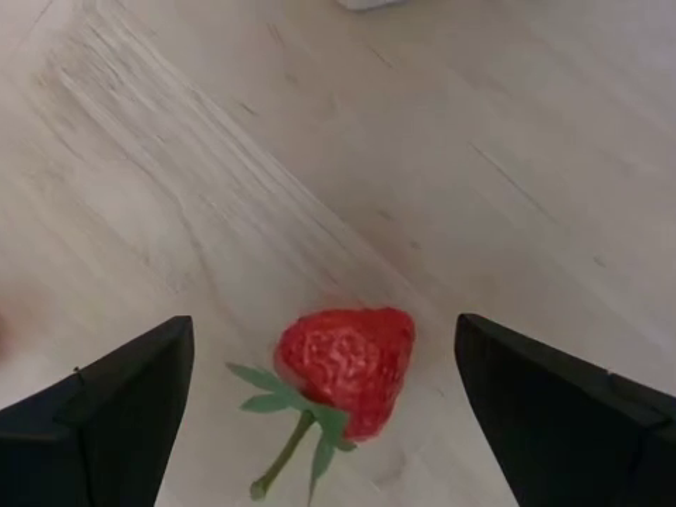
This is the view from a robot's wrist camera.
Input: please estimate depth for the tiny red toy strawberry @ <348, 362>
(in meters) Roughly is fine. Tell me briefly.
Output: About 0.10 m from the camera.
